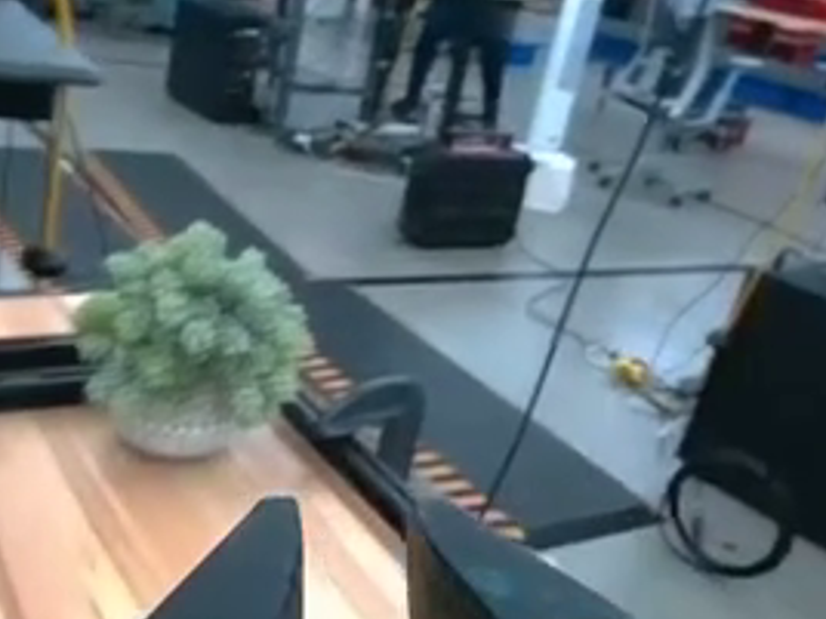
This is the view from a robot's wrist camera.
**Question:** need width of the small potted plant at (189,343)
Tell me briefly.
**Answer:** Just about 14 cm.

